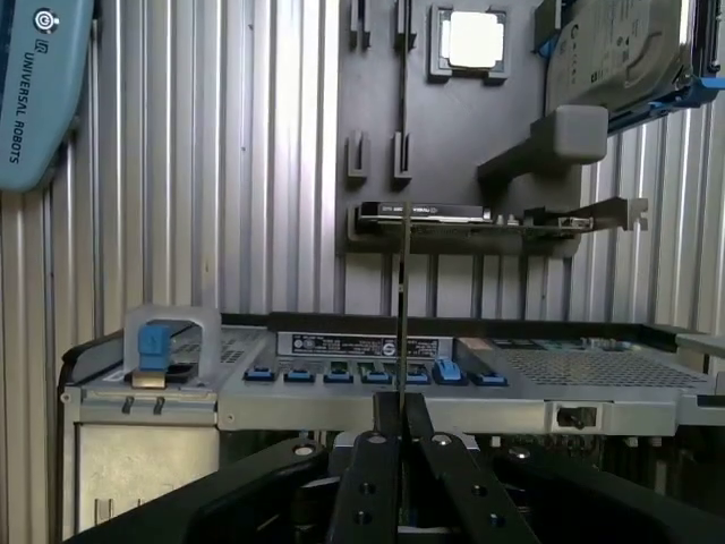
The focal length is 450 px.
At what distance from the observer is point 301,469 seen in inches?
3.73

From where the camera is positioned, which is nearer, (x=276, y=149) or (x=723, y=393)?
(x=723, y=393)

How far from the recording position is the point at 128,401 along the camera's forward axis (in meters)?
0.21

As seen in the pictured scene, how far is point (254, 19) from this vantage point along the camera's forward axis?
362 millimetres

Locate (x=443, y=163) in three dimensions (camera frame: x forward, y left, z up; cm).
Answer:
(36.8, -6.8, 9.4)

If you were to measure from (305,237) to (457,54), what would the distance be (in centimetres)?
19.0

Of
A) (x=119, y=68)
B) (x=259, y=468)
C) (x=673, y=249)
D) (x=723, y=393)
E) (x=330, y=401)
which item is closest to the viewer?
(x=259, y=468)

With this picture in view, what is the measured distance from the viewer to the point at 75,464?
0.681ft

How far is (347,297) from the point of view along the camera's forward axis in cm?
38.0

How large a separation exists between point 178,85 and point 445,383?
12.36 inches

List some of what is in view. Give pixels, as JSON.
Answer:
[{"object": "ram", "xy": [404, 295]}]

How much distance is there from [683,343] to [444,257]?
0.19 m

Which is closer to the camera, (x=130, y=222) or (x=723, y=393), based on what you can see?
(x=723, y=393)

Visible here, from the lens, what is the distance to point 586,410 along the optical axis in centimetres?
21.8

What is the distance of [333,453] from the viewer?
10.7cm

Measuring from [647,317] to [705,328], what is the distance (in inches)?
2.21

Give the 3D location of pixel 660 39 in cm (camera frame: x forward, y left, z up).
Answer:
(24.1, -16.4, 13.0)

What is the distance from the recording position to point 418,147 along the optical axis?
1.201 feet
